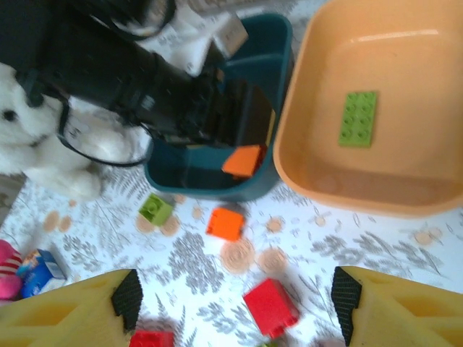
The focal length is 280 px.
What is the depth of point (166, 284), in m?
0.338
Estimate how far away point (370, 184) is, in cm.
27.9
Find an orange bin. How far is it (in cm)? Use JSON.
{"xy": [317, 173], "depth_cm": 30.7}
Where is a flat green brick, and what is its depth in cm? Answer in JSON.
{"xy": [358, 118], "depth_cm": 30.2}
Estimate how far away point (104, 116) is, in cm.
53.6
